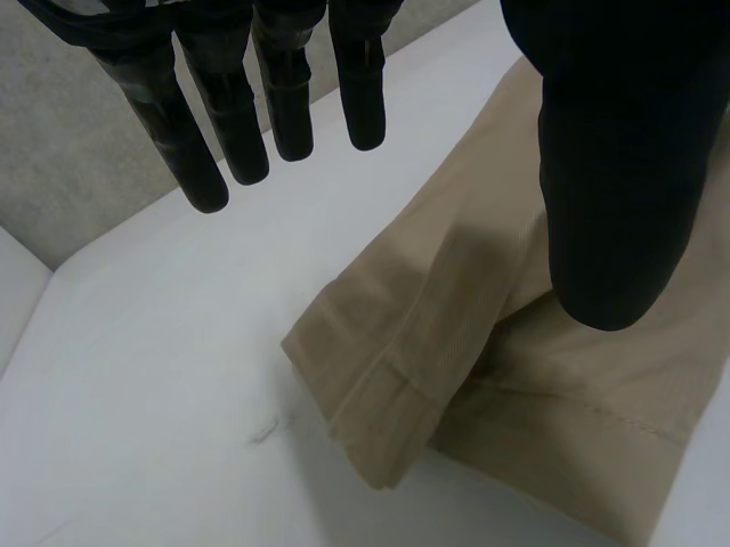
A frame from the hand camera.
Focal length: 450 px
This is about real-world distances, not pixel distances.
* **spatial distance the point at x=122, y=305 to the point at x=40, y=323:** 145 millimeters
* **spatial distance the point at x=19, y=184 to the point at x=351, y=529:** 690 millimeters
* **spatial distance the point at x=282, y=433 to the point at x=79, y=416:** 192 millimeters
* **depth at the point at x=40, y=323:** 507 millimeters
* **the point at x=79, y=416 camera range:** 323 millimeters
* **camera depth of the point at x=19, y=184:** 620 millimeters
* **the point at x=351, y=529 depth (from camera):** 181 millimeters
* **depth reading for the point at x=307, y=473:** 208 millimeters
